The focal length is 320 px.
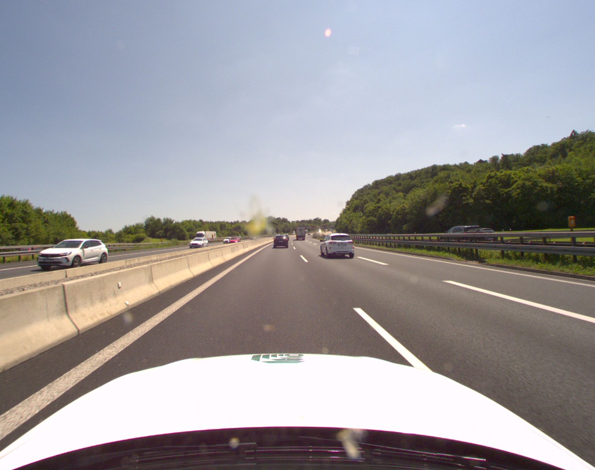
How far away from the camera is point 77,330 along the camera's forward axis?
4.77m

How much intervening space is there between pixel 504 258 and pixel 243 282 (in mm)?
13314

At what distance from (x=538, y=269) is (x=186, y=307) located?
14.0 meters

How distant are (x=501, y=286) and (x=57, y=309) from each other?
10.8 meters

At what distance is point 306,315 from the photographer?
6.06 metres

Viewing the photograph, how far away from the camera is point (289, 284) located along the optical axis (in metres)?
10.1

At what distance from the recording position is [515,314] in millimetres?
6325

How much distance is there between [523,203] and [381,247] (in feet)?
196

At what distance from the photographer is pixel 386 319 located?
5811 millimetres

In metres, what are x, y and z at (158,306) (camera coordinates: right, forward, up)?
(-3.07, 6.80, -1.54)

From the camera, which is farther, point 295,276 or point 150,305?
point 295,276

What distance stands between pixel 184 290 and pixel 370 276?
663 centimetres

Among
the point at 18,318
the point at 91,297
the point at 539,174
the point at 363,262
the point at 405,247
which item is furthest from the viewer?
the point at 539,174

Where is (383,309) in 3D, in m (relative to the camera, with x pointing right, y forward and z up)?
(1.72, 6.67, -1.48)

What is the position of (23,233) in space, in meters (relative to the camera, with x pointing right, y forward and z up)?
(-56.17, 60.95, 0.35)

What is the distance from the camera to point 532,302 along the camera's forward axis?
7.43 metres

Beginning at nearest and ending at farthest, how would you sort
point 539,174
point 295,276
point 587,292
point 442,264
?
point 587,292 < point 295,276 < point 442,264 < point 539,174

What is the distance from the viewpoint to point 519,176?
82634mm

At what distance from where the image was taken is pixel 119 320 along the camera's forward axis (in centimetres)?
572

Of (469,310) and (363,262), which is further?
(363,262)

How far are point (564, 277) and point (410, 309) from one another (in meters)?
8.52

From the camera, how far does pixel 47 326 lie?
4307 mm
